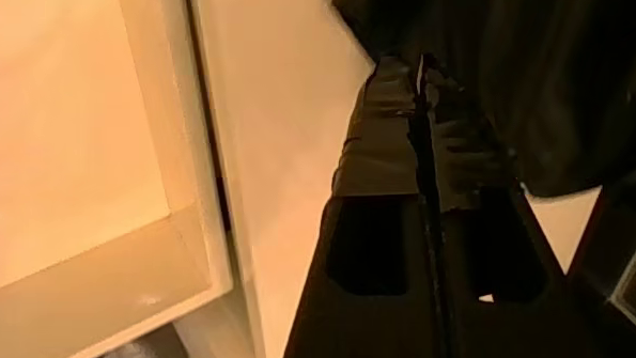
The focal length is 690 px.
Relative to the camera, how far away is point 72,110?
0.368 meters

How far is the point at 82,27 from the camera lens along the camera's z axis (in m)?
0.339

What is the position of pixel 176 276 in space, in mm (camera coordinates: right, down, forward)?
(-89, 61, 446)

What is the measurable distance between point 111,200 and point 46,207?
0.037 meters

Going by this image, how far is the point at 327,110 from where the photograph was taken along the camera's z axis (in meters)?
0.277

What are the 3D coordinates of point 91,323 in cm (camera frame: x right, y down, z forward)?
(-13.5, 8.5, 42.6)

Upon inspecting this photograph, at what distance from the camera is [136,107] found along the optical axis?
38.4 cm

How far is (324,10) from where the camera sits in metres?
0.242

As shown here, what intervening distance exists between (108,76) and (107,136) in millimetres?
40

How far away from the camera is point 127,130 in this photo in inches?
15.50

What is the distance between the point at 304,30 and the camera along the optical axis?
24.3 cm

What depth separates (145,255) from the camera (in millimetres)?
446

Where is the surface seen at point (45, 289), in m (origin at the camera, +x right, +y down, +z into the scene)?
(-0.164, 0.066, 0.432)

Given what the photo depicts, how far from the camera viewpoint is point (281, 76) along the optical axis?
0.833 feet
